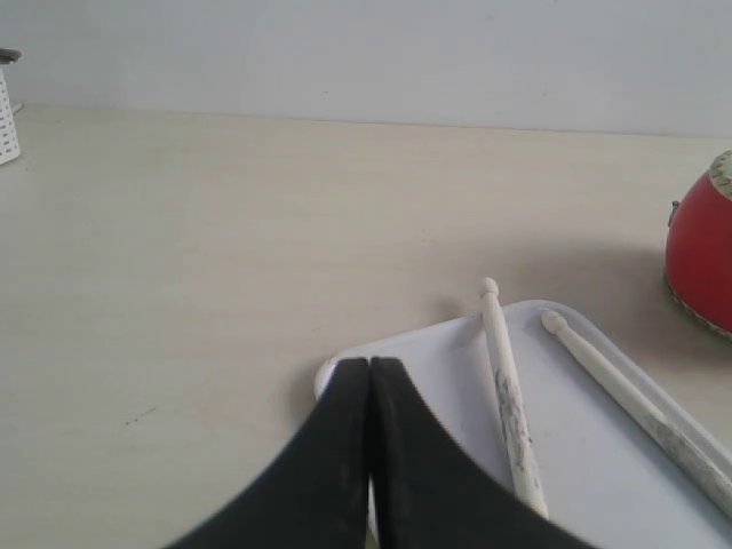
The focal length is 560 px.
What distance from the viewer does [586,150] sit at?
63.7 cm

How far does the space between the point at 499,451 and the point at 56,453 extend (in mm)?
231

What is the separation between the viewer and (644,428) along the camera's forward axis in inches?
12.55

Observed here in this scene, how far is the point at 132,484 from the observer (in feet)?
0.920

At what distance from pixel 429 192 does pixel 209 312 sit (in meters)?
0.249

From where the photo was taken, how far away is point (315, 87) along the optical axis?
647 mm

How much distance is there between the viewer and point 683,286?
39.6 cm

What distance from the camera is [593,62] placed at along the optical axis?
2.067ft

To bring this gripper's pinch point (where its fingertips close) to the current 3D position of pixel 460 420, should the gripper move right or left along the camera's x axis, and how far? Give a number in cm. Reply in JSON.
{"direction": "right", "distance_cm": 5.3}

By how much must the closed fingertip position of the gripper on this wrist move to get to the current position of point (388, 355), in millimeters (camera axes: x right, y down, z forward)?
(14, 35, 235)

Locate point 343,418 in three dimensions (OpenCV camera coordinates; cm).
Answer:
(-0.3, 2.7, 9.0)

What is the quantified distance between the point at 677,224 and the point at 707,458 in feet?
0.543

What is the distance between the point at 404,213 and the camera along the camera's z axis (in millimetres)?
505

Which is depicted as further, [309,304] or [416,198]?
[416,198]

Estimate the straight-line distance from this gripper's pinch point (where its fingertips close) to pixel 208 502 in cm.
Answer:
19.5

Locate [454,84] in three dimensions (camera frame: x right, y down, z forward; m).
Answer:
(0.104, -0.188, 0.645)

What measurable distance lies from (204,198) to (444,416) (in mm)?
301

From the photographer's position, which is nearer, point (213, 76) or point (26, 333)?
point (26, 333)

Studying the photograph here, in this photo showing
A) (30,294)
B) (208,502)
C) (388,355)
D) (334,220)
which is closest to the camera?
(208,502)

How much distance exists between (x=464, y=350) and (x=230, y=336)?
0.499ft

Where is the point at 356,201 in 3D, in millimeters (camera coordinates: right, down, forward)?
(-7, -43, 518)

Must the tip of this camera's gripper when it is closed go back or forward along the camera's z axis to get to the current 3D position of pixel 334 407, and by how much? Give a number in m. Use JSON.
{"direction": "back", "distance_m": 0.027}

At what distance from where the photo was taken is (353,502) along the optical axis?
0.068m

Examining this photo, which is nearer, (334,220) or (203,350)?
(203,350)

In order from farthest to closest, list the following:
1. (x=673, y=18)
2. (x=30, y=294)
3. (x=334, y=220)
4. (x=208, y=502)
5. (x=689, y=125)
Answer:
(x=689, y=125)
(x=673, y=18)
(x=334, y=220)
(x=30, y=294)
(x=208, y=502)

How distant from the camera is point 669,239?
16.19 inches

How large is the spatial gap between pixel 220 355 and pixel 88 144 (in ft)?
1.136
